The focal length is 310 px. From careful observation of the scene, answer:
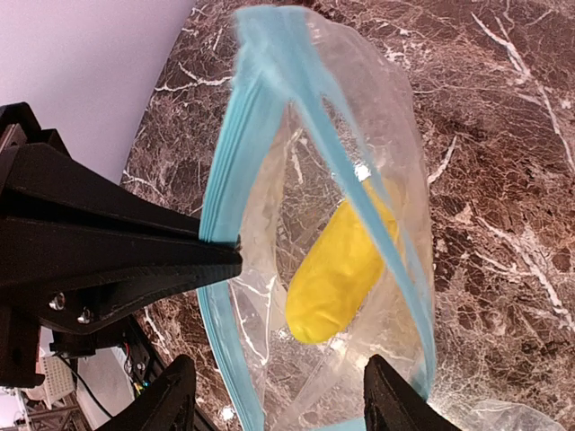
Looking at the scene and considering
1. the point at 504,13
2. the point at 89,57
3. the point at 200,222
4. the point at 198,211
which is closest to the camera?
the point at 200,222

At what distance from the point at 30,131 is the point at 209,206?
0.089m

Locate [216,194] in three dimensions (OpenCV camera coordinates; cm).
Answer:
(-1.7, -0.6, 8.0)

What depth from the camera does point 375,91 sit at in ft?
0.805

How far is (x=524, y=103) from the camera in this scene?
172mm

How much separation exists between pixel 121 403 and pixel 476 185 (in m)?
0.675

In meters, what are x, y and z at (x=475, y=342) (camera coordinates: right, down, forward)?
(0.146, 0.094, 0.183)

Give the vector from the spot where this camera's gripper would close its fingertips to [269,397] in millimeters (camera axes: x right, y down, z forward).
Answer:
(-10, 134, 184)

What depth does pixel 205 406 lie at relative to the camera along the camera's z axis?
13.47 inches

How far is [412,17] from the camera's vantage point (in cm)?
22.8

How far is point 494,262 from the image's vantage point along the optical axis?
18.3cm

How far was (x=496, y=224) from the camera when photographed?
185mm

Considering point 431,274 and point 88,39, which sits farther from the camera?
point 88,39

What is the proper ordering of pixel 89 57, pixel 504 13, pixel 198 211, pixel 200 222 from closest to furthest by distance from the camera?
pixel 200 222, pixel 504 13, pixel 198 211, pixel 89 57

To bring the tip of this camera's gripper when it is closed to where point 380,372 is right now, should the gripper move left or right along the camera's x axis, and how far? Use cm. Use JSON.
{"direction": "right", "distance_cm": 3.0}

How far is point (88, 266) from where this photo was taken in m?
0.071

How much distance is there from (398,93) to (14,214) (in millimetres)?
267

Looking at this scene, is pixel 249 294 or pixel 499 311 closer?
pixel 499 311

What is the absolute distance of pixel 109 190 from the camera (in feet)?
0.272

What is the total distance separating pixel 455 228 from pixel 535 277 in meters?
0.073

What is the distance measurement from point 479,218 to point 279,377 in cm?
23.0

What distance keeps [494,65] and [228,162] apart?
0.243 metres

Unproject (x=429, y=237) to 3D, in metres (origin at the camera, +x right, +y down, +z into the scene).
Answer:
(0.114, 0.016, 0.214)

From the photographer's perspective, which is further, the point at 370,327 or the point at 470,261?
the point at 370,327

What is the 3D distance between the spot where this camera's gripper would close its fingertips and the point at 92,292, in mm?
74

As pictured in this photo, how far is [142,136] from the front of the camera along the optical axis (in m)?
0.486

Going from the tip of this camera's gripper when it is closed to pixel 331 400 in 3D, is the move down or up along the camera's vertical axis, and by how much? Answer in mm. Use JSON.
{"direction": "down", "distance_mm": 117}
